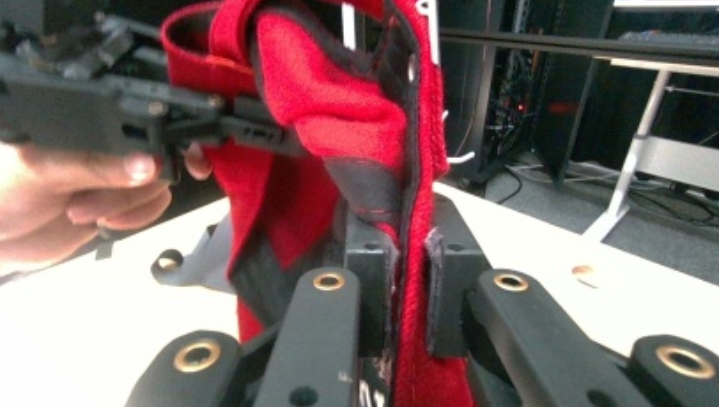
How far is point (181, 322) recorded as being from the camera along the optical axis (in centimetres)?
44.4

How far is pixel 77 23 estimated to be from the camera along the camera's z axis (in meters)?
0.163

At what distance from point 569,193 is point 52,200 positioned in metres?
2.102

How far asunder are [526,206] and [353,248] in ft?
6.245

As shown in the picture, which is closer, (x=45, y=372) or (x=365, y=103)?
(x=365, y=103)

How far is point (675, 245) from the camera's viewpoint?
60.41 inches

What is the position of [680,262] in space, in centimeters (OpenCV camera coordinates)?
(121.4, 22.5, 144.3)

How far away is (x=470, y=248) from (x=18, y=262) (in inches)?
8.76

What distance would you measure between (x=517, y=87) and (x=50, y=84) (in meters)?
2.120

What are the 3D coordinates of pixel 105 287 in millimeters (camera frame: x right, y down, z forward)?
(-330, 109, 495)

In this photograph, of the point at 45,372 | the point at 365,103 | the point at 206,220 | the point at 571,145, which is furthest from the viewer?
the point at 571,145

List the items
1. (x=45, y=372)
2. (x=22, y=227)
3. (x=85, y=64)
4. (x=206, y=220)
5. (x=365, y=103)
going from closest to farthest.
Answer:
(x=365, y=103), (x=85, y=64), (x=22, y=227), (x=45, y=372), (x=206, y=220)

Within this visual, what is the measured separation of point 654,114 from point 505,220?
48.48 inches

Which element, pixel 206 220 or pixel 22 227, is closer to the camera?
pixel 22 227

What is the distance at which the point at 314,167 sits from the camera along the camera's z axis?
17.7 cm

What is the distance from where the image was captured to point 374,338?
0.255ft

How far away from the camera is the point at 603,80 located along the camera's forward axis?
1906 mm

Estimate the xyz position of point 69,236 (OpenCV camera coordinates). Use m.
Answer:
(-0.147, 0.017, 0.193)

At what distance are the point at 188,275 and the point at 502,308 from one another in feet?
1.665

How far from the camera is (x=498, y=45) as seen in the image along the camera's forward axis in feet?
3.948

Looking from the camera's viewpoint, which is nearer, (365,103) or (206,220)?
(365,103)

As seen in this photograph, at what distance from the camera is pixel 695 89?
1501 mm

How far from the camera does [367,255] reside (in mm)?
78
